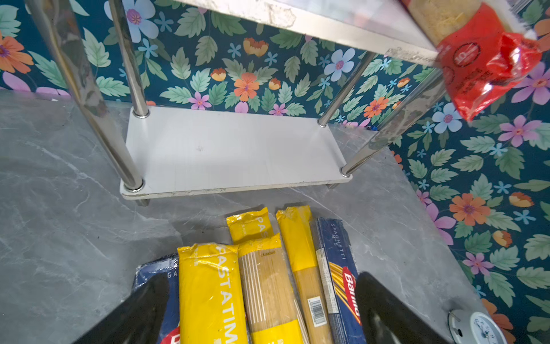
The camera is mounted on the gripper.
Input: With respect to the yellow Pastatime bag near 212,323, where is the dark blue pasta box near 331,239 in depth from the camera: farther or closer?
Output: farther
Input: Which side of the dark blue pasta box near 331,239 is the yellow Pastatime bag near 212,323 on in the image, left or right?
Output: left
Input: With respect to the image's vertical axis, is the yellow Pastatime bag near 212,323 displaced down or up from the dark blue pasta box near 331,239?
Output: down
